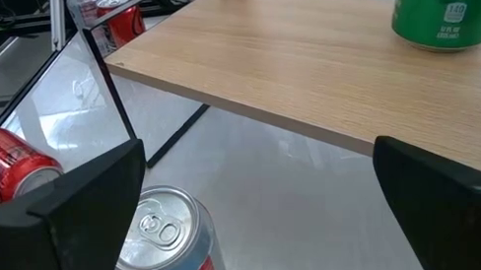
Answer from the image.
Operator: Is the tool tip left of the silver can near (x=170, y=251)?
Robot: nope
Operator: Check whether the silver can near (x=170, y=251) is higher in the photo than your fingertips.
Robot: nope
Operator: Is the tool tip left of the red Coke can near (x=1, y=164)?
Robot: nope
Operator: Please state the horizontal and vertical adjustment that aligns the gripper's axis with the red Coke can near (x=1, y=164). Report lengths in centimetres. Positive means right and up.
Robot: (-24.0, -11.2)
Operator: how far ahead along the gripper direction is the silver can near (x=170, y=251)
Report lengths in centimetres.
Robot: 3.3
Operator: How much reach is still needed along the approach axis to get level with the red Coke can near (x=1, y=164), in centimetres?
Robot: 18.0
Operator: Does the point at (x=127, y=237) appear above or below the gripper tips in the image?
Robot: below
